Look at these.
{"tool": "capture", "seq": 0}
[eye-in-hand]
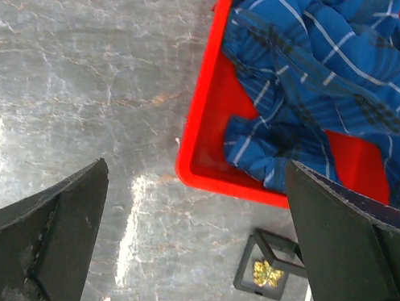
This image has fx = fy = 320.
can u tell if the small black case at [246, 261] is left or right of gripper Right.
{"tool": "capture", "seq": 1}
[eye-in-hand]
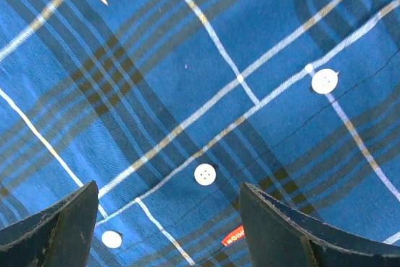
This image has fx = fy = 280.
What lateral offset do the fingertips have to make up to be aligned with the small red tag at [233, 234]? Right by 4.0 cm.
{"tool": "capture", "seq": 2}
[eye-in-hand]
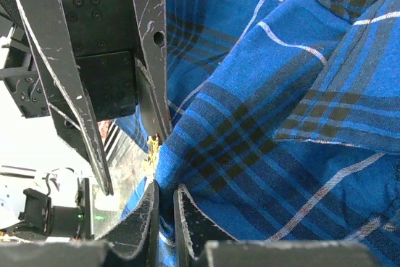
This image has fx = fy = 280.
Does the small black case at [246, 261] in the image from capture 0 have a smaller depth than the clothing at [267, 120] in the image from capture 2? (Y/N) N.
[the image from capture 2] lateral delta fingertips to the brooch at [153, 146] Left by 0.9 cm.
